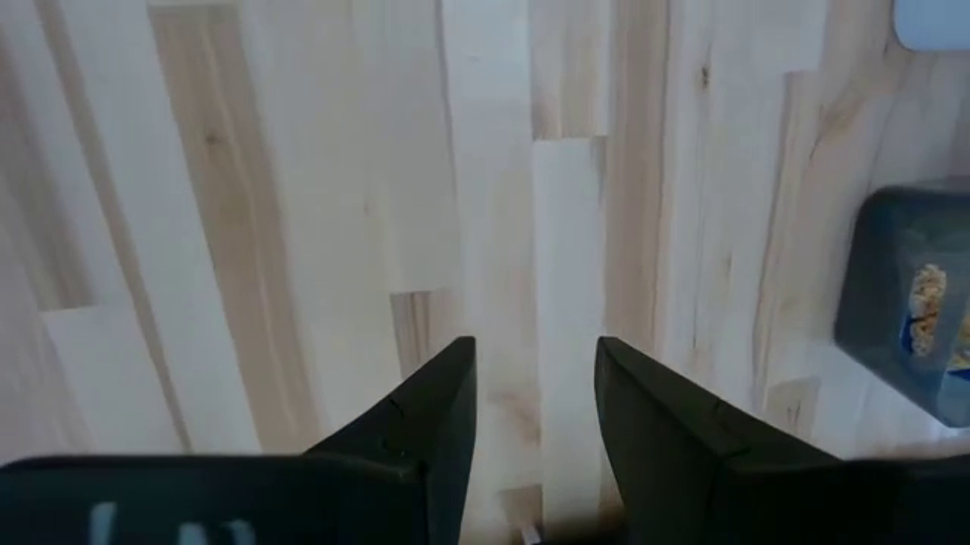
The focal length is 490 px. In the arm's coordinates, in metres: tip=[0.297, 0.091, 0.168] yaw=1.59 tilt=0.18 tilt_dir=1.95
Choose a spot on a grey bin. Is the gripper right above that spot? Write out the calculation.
Grey bin: pixel (917, 318)
Going straight down, the gripper lands at: (456, 217)
Error right in the image ~ 0.276 m
Error up in the image ~ -0.062 m
Image right, in the arm's axes = (cos(yaw), sin(yaw)) = (cos(1.59), sin(1.59)) = (-0.019, 1.000)
Image up, in the arm's axes = (-sin(yaw), cos(yaw)) = (-1.000, -0.019)
Move = error right * image right + error up * image up = 0.276 * (-0.019, 1.000) + (-0.062) * (-1.000, -0.019) = (0.057, 0.277) m
New position = tip + move = (0.297, 0.091) + (0.057, 0.277) = (0.354, 0.368) m
Length of the move = sqrt(0.057**2 + 0.277**2) = 0.283 m
Lined up (within 0.02 m)? 0.283 >= 0.02, so no
